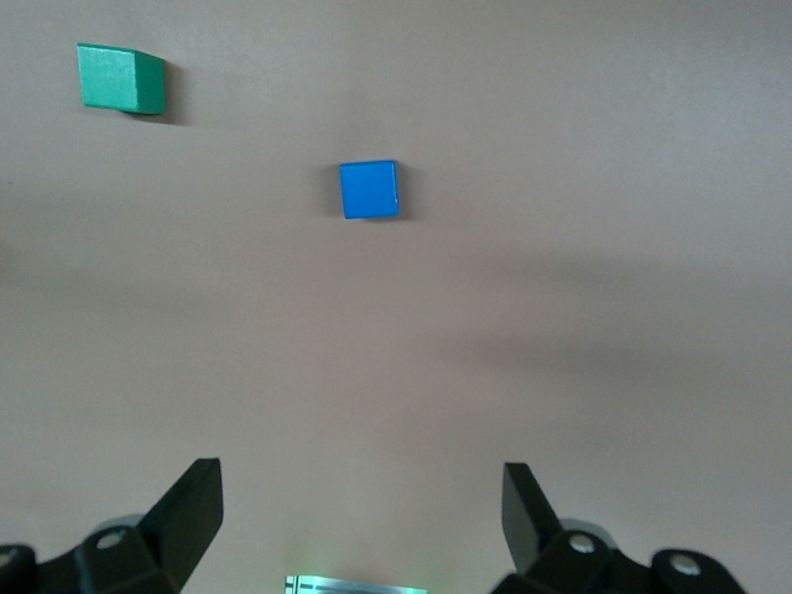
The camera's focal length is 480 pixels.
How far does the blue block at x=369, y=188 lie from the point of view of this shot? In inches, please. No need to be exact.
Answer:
17
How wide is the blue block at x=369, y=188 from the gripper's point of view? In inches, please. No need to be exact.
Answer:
2
